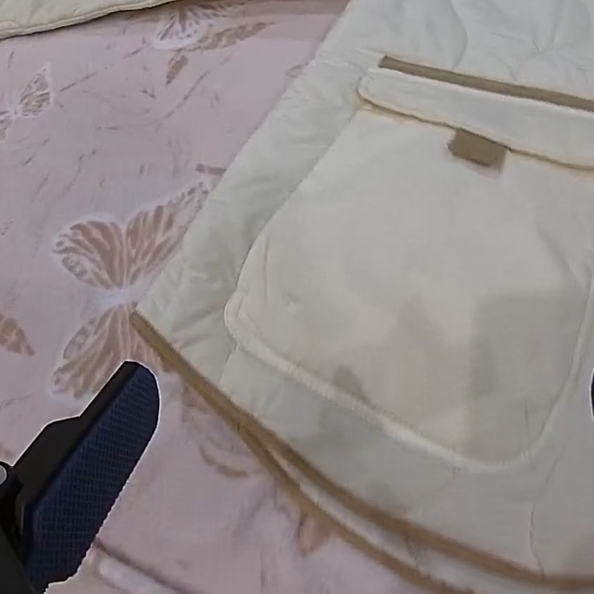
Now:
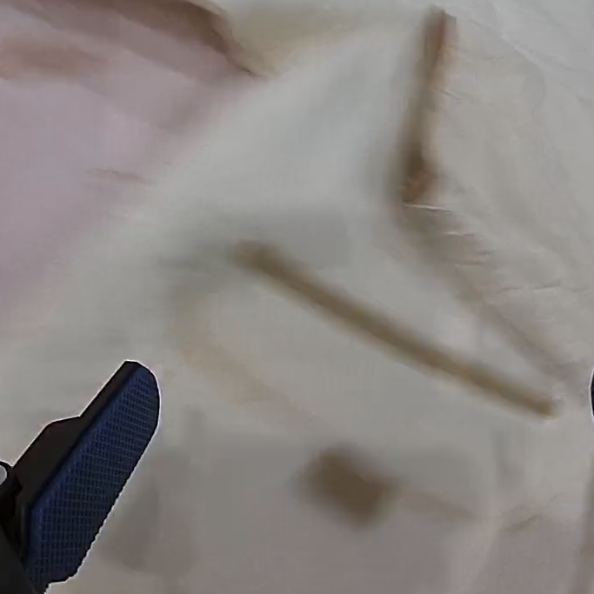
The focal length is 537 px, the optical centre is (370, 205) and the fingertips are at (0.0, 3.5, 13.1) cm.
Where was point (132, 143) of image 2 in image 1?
[305, 50]
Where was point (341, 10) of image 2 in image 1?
out of view
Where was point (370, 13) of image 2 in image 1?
out of view
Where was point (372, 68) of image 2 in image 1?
out of view
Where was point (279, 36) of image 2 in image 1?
out of view
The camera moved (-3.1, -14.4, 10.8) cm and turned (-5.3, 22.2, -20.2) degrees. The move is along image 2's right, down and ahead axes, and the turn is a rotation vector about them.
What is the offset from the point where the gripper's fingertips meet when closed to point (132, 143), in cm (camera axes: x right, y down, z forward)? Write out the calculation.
In image 1: (305, 50)
Lens distortion: significant, but it mostly cancels in the depth
Corrected for the turn = (305, 50) rotated by (5.3, -22.2, 20.2) degrees = (150, -81)
Disparity in y = -81 - 143 = -224 px
Pixels from centre = -81 - 205 = -286 px
Depth = (focal length × move down - pixels from centre × move ahead) / disparity = (537 × (-14.4) - (-286) × 10.8) / (-224) = (-7732.8 - (-3088.8)) / (-224) = -4644 / (-224) = 20.7 cm
Right of the camera ≈ -9.9 cm
Down from the camera ≈ -2.5 cm
Offset = (right, down, depth) - fingertips = (-9.9, -2.5, 20.7) - (0.0, 3.5, 13.1) = (-9.9, -6.0, 7.6) cm
If I closed now, would that point be between the fingertips? no
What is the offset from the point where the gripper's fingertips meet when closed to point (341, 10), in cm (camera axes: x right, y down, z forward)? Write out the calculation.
In image 1: out of view, so can't triangulate
Estimated depth ≈ 23.4 cm
Right of the camera ≈ -1.3 cm
Down from the camera ≈ -8.9 cm
Offset = (right, down, depth) - fingertips = (-1.3, -8.9, 23.4) - (0.0, 3.5, 13.1) = (-1.3, -12.4, 10.3) cm
If I closed now, would that point be between the fingertips? no
